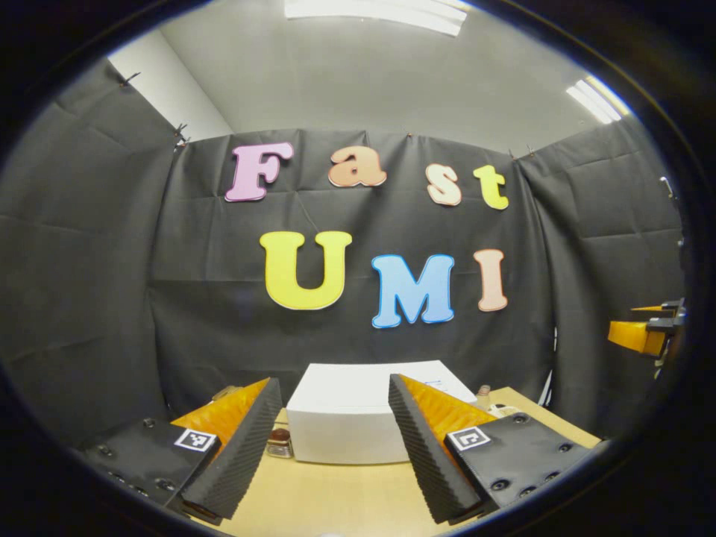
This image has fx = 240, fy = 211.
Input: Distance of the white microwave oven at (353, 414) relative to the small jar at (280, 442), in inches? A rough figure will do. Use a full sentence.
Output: distance from the small jar at (280, 442) to the white microwave oven at (353, 414) is roughly 10 inches
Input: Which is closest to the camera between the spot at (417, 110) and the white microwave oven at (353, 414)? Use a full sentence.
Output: Checking the spot at (417, 110) against the white microwave oven at (353, 414), the one with less depth is the white microwave oven at (353, 414).
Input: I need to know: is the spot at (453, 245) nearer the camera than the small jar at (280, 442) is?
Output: No
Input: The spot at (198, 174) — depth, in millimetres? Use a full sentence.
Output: In this image, the depth of the spot at (198, 174) is roughly 842 millimetres.
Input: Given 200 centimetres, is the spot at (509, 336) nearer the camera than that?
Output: Yes
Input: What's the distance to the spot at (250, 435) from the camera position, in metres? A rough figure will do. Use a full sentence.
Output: From the lens, the spot at (250, 435) is about 0.07 metres away.
